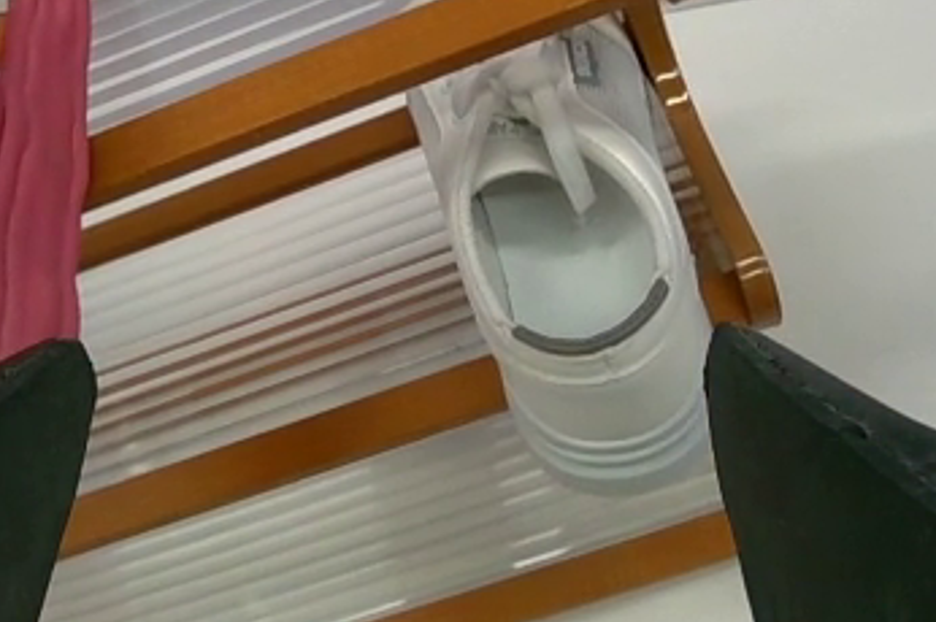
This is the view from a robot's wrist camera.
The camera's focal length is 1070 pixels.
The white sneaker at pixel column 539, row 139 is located 19.4 cm from the end effector's fingertips.
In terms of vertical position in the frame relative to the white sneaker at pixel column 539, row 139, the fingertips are further down.
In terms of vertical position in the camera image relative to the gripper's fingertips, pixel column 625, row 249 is further up.
